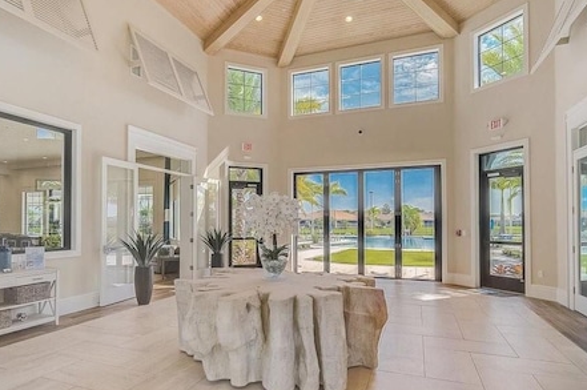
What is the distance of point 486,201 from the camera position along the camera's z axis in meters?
7.37

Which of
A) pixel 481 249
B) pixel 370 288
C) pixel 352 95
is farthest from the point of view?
pixel 352 95

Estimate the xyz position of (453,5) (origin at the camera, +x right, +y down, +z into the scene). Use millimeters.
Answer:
(2907, -3475, 7532)

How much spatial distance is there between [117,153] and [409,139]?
5714 mm

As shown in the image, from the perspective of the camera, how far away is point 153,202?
7980mm

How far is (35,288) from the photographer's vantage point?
4.05 m

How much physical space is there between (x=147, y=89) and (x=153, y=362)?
4843mm

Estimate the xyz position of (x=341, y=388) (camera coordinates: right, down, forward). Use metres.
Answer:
(0.33, 1.37, 2.65)

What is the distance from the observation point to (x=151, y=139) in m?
6.49

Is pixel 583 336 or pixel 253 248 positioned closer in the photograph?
pixel 583 336

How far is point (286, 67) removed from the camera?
915 centimetres

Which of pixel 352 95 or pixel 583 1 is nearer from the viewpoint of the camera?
pixel 583 1

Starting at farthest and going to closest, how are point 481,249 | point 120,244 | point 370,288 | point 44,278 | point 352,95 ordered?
point 352,95 > point 481,249 > point 120,244 > point 44,278 > point 370,288

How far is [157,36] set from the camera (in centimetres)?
680

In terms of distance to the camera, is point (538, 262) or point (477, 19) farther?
point (477, 19)

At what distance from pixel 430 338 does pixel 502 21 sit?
5935 mm

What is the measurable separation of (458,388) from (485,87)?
6.06 metres

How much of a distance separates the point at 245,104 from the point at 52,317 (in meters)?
6.13

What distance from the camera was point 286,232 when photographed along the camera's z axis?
3.45 m

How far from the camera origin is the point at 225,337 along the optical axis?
263 cm

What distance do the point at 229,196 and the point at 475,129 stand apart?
5121 mm

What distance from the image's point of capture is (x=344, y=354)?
107 inches

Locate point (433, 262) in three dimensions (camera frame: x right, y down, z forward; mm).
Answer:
(2822, 1413, 7982)
